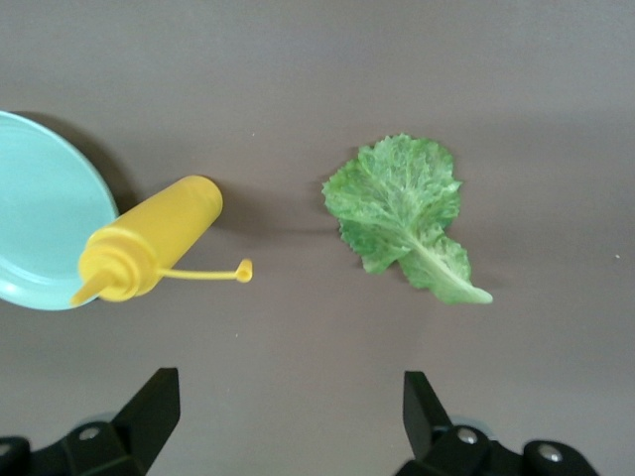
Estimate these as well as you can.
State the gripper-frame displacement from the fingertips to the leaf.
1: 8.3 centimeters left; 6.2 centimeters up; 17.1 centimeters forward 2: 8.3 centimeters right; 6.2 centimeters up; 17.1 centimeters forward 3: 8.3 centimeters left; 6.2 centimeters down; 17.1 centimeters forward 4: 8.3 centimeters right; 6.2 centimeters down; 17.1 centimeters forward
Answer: 2
